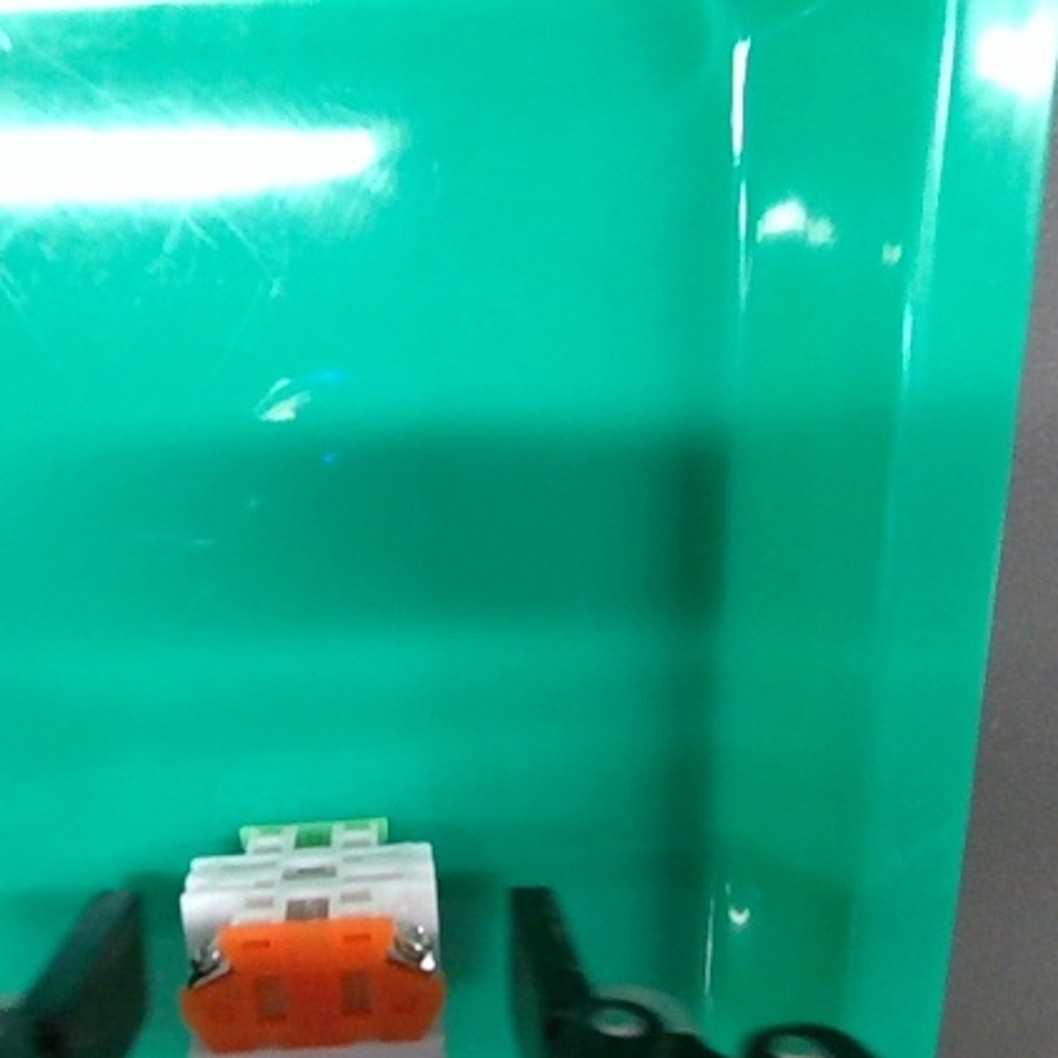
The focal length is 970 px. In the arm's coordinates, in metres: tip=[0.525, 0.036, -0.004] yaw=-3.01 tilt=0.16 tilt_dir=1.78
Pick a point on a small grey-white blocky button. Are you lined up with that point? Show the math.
Small grey-white blocky button: pixel (311, 1004)
Spot straight below the gripper: (326, 977)
Error right in the picture ≈ 0.000 m
Error up in the picture ≈ 0.014 m (measured in the arm's xy plane; from this camera angle, the point appears below the landing spot)
Picture right, in the arm's axes = (cos(yaw), sin(yaw)) = (cos(-3.01), sin(-3.01)) = (-0.991, -0.131)
Picture up, in the arm's axes = (-sin(yaw), cos(yaw)) = (0.131, -0.991)
Move = error right * picture right + error up * picture up = 0.000 * (-0.991, -0.131) + 0.014 * (0.131, -0.991) = (0.002, -0.014) m
New position = tip + move = (0.525, 0.036) + (0.002, -0.014) = (0.527, 0.022) m
Distance to move = sqrt(0.002^2 + (-0.014)^2) = 0.014 m
Lined up (within 0.02 m)? 0.014 < 0.02, so yes
